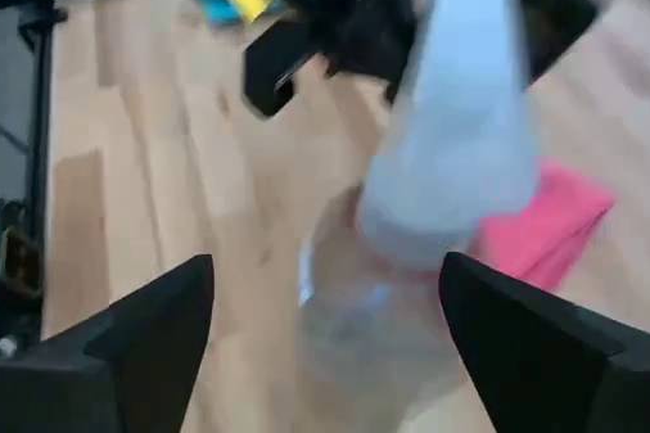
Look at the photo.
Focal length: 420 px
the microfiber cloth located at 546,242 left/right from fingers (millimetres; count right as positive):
180
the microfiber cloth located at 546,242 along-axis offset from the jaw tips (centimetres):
18.4
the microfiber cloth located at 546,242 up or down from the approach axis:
down
